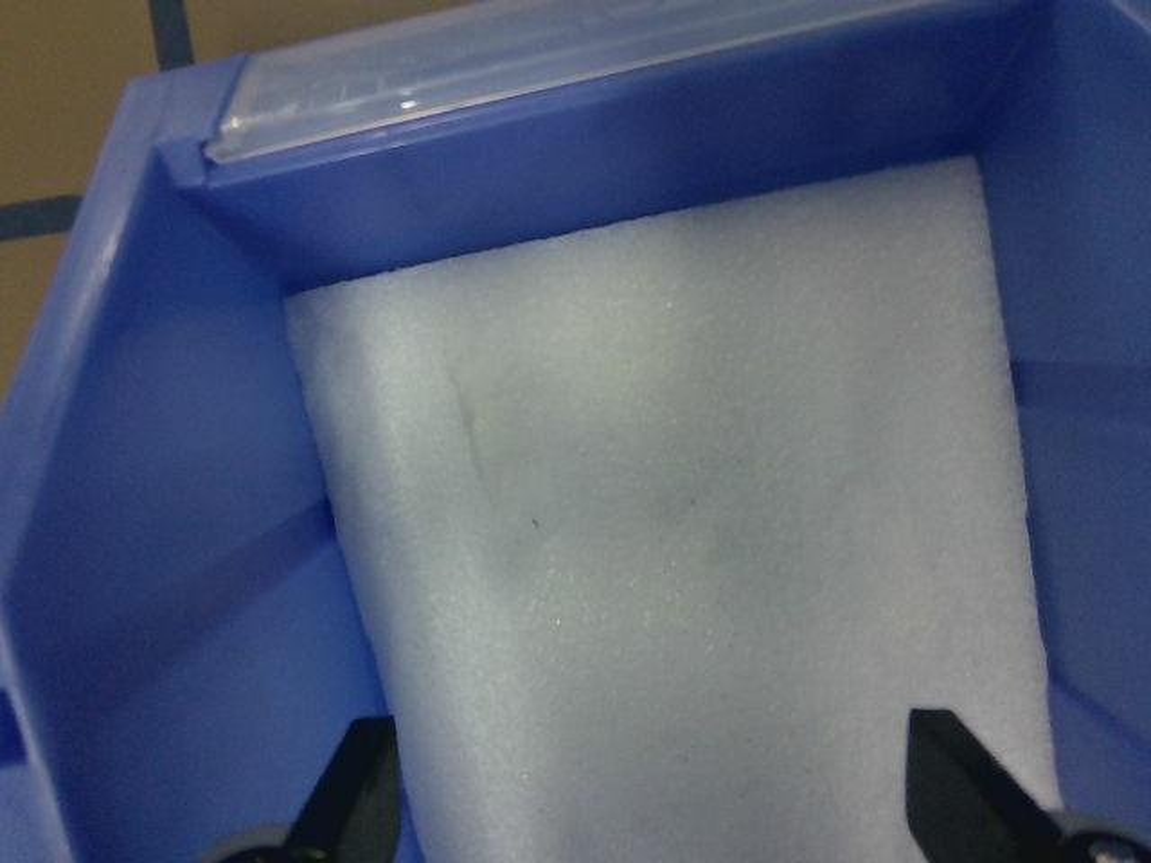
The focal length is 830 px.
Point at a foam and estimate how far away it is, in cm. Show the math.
Location: (677, 475)
Edge pixels: (363, 618), (1022, 492)
Span in pixels = √((1022 − 363)² + (618 − 492)²) = 671 px
Real span ≈ 17.2 cm
Depth = focal length × real span / span in pixels = 830 × 17.2 / 671 = 21.3 cm
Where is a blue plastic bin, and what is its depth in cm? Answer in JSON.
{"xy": [186, 669], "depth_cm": 14.6}
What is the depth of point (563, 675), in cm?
21.7
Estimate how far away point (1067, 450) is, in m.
0.189
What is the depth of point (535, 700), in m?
0.218
